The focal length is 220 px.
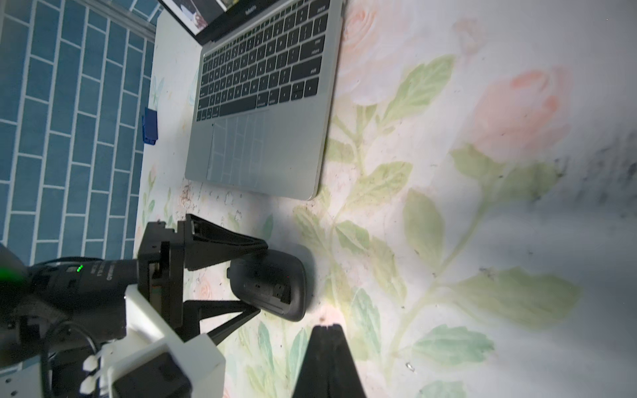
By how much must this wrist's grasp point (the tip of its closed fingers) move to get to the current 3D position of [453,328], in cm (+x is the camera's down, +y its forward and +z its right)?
(1.9, 4.2, 8.0)

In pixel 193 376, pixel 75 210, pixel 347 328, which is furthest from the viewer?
pixel 75 210

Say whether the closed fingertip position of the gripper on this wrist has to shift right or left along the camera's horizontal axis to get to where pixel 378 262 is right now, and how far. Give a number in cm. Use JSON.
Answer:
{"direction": "right", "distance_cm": 4.2}

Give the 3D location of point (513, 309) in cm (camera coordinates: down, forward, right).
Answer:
(5.2, 12.0, 10.3)

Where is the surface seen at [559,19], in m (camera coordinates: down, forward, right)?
(-0.091, 0.117, 0.124)

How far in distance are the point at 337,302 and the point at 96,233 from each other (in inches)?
30.65

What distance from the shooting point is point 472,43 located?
141 mm

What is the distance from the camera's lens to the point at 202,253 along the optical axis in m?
0.181

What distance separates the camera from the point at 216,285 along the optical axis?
0.320 metres

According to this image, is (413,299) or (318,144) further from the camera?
(318,144)

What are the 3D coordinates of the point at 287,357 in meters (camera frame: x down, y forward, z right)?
(0.141, 0.224, -0.034)

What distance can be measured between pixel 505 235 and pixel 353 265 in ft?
0.333

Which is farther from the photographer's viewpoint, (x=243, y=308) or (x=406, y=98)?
(x=243, y=308)

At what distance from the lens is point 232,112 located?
1.019 feet

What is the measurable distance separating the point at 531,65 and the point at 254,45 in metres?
0.290

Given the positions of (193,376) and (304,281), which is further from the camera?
(304,281)

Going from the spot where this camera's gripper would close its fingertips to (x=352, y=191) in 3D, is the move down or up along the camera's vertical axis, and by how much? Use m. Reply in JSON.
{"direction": "up", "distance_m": 0.062}

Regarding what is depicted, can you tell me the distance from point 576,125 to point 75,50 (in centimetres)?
96.3

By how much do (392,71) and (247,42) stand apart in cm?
22.6

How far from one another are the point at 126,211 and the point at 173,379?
0.764 m

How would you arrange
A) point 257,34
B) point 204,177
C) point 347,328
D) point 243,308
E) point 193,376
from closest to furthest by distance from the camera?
point 193,376 → point 347,328 → point 243,308 → point 257,34 → point 204,177

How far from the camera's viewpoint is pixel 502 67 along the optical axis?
130 mm

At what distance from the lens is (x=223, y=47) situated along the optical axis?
0.343 meters

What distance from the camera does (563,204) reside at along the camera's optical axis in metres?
0.111

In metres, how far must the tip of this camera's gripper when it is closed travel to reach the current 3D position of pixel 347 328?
0.100

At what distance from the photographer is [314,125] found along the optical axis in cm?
21.3

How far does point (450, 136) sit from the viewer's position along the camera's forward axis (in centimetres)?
14.5
